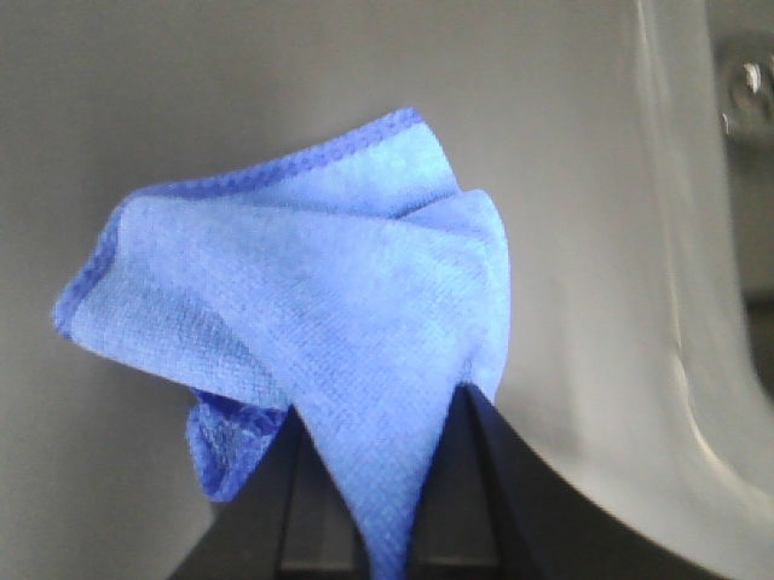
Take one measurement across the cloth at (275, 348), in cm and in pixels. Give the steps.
True span ≈ 11.6 cm
Edge pixels: (204, 490), (395, 112)
Apparent span = √((395 - 204)² + (490 - 112)²) = 424 px
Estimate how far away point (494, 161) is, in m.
0.19
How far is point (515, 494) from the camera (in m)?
0.07
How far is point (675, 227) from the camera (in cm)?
19.6
